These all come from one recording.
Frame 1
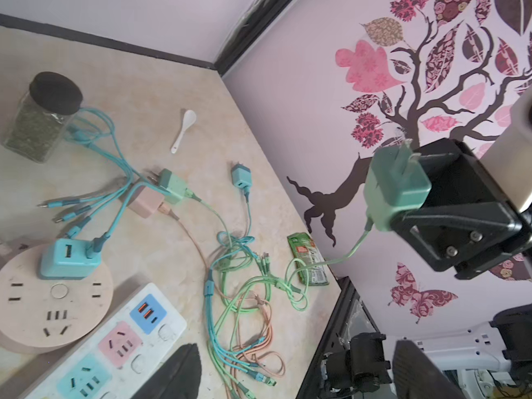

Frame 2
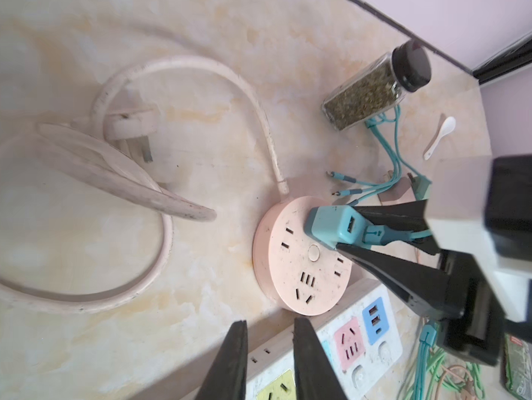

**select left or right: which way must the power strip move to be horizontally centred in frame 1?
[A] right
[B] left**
[A]

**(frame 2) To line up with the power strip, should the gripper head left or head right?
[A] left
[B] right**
[B]

